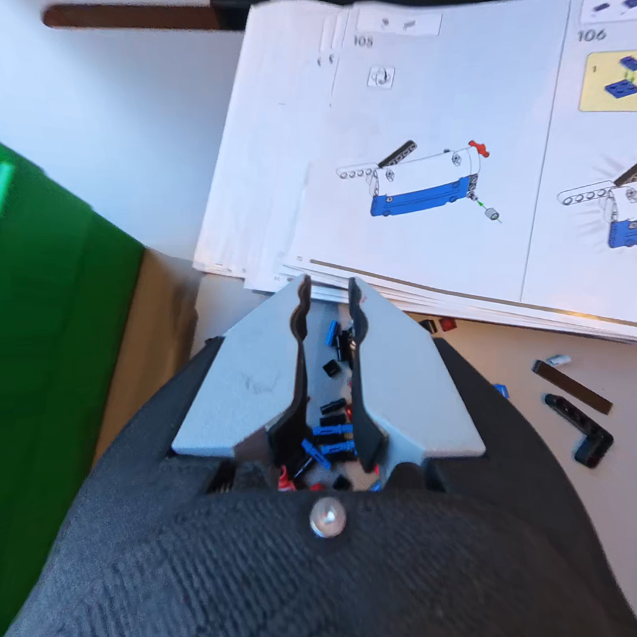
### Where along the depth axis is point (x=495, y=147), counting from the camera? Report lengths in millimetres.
166 millimetres.

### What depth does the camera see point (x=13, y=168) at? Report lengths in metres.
0.105 metres.

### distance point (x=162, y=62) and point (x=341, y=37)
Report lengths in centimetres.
12.5 centimetres.

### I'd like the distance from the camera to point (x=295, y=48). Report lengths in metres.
0.197 metres.

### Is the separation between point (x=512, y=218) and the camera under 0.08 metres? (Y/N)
N.

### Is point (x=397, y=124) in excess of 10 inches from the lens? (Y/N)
N.

